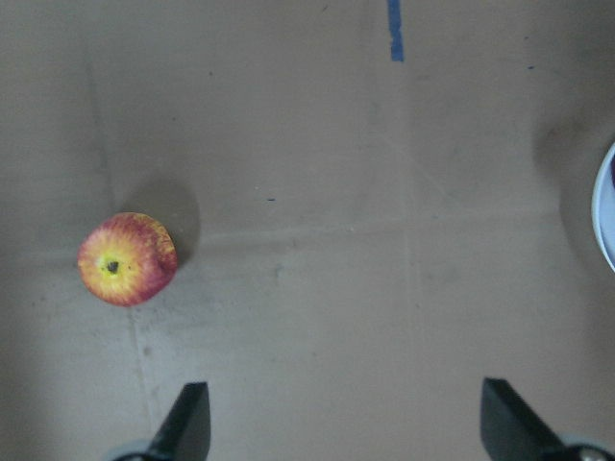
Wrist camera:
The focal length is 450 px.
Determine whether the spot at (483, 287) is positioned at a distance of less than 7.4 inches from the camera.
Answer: No
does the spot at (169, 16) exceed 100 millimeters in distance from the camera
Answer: Yes
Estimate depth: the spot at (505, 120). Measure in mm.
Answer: 366 millimeters
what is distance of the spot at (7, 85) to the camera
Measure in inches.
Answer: 14.2 inches
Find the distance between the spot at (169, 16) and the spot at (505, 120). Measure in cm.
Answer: 28.3 centimeters
